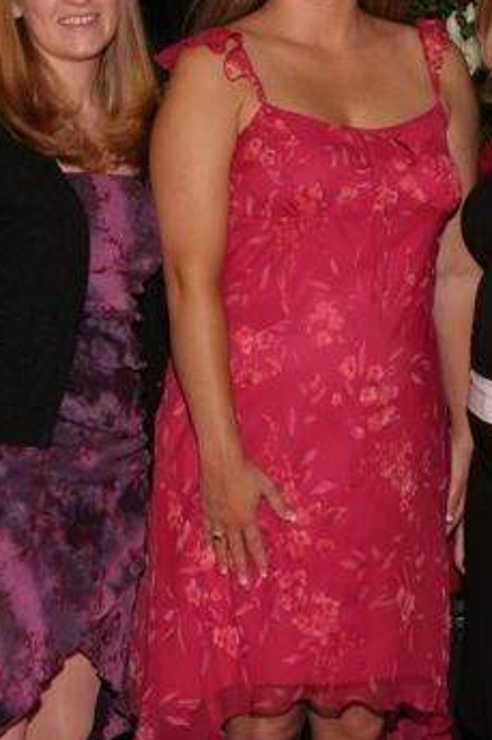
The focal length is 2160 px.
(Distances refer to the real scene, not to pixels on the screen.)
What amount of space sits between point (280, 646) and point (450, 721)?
1.39ft

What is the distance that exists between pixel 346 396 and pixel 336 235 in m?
0.20

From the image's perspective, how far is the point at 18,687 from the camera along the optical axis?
8.92 feet

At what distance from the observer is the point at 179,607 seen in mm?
2762

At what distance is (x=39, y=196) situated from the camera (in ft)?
8.83

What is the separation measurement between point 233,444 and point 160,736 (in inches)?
15.9

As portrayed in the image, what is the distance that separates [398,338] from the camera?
8.98 feet

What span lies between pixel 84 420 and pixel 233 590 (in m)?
0.29

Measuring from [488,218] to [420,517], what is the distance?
1.30 feet

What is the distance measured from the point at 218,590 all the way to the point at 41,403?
0.33 m

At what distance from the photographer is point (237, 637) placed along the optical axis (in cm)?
275

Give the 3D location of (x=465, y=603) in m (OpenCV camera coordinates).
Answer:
(0.30, 0.32, 2.93)

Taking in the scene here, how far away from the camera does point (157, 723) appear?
9.15 feet

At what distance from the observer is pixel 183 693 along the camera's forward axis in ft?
9.05

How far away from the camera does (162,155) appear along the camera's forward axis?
268cm

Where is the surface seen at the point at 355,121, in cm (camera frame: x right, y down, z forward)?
(14, -32, 276)

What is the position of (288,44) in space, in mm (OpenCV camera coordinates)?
(55, -419, 2786)

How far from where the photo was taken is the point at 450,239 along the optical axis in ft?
9.50
